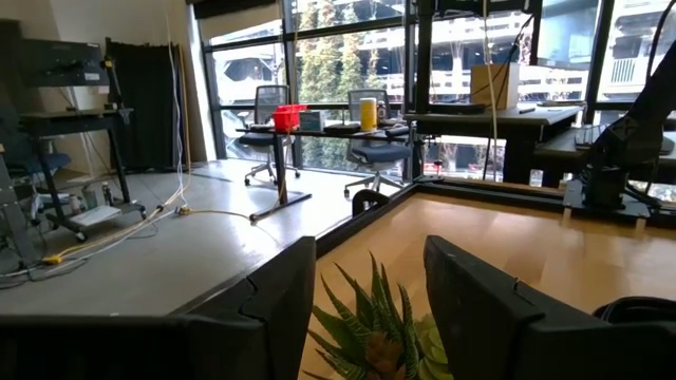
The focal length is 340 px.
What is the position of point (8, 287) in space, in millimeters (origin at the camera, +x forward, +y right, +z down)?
(1893, -1856, 527)

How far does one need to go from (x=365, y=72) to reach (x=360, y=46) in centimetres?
24.2

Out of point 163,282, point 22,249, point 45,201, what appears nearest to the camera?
point 163,282

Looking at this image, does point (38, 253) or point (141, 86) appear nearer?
point (38, 253)

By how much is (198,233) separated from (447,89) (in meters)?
2.338

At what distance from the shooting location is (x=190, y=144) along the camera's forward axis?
4.254 metres

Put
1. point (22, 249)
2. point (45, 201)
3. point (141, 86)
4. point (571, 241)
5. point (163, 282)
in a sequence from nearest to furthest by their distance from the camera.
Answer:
point (571, 241) < point (163, 282) < point (22, 249) < point (45, 201) < point (141, 86)

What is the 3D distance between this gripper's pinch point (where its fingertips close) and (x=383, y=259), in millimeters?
412

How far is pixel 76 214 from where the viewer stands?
2.759 metres

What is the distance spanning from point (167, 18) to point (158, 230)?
275.7 centimetres

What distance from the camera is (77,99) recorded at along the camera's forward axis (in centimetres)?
295.4

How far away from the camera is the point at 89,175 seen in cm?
366.3

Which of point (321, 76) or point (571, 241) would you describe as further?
point (321, 76)

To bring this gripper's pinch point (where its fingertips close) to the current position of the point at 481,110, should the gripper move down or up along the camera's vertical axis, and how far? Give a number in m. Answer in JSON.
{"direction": "up", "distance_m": 0.294}

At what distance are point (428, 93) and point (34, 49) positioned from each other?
2.787 m

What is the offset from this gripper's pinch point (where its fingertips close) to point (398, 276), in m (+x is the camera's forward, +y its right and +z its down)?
(0.354, 0.068, 0.093)

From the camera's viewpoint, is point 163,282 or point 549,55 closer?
point 549,55

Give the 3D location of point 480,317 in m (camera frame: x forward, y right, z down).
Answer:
(0.070, 0.029, 0.026)

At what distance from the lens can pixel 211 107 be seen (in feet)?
14.033

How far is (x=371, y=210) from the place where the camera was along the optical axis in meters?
0.674

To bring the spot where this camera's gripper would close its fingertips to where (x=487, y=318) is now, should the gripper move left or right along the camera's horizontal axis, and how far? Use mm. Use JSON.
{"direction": "right", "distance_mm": 19}

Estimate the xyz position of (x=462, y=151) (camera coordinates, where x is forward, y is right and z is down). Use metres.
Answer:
(2.841, 1.006, -0.350)

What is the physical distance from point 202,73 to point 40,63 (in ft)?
6.191

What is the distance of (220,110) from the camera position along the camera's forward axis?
4.262 metres

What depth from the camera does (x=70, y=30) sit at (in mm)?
3390

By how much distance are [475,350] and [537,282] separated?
43.4 centimetres

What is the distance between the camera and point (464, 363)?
0.078 meters
